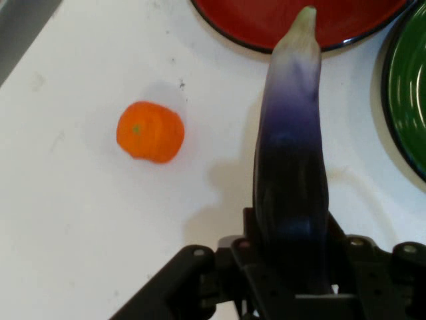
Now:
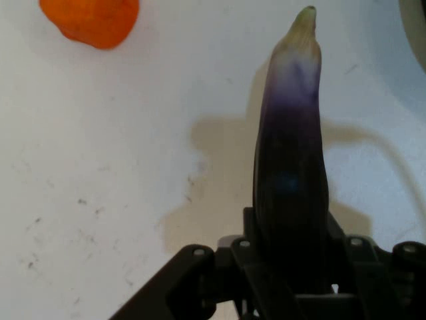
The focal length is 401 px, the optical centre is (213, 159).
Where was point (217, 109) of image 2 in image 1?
[245, 204]
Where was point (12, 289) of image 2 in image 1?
out of view
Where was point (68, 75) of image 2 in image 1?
[132, 183]
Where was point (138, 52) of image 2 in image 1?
[184, 165]
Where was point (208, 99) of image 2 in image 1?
[238, 197]
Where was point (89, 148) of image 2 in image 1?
[151, 238]
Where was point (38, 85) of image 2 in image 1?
[110, 192]
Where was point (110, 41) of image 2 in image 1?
[164, 159]
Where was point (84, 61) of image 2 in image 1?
[144, 173]
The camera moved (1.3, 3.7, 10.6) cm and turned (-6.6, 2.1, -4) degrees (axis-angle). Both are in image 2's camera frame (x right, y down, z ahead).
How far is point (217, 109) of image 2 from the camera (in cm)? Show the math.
Same point in image 1: (245, 204)
Lens distortion: small
Without the rotation = (245, 204) rotated by (6.6, -2.1, 4) degrees = (228, 159)
Shift in y = 159 - 109 = 50 px
Pixels from centre = 159 - 159 = 0 px
Depth = (focal length × move down - pixels from centre × move ahead) / shift = (401 × 3.7 - 0 × 10.6) / 50 = (1483.7 - 0) / 50 = 1483.7 / 50 = 29.7 cm
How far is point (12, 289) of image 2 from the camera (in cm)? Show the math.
Same point in image 1: out of view, so can't triangulate
Depth by eye ≈ 32.9 cm
